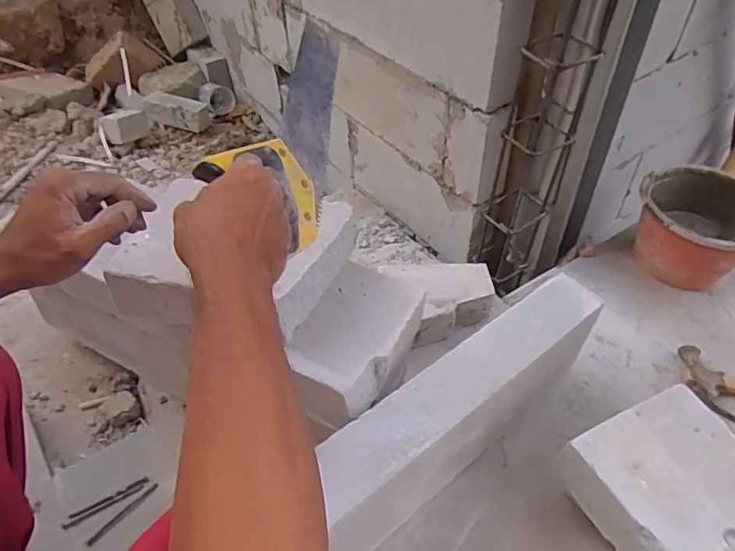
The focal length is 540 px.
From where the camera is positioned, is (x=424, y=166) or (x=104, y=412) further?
(x=424, y=166)

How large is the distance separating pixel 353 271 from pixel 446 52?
0.47 metres

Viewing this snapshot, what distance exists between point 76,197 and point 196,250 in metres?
0.15

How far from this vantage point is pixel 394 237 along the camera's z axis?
115.8cm

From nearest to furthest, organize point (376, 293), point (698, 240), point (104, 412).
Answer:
point (376, 293)
point (104, 412)
point (698, 240)

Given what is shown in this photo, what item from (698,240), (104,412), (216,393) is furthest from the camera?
(698,240)

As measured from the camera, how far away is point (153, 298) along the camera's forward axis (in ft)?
1.94

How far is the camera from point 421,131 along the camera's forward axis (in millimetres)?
1062

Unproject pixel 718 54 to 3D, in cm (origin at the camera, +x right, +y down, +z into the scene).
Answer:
(67.4, -42.6, 105.4)

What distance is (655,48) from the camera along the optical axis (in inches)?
36.15

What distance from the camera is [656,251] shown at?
102.6cm

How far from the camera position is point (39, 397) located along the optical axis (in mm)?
818

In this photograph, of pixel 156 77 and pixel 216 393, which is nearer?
pixel 216 393

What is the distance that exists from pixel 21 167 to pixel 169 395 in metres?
0.81

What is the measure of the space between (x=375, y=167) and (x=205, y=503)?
1.07 meters

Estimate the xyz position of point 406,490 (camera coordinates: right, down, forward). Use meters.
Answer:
(0.043, 0.240, 0.609)

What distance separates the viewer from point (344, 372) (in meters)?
0.60

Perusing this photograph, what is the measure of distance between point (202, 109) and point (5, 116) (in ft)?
1.56

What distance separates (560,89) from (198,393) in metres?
0.79

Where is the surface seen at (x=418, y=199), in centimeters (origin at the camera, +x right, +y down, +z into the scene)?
(11.2, -17.1, 119.9)

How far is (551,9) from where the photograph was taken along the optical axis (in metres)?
0.77

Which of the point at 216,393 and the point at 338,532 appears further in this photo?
the point at 338,532

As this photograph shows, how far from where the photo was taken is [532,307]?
0.72 metres
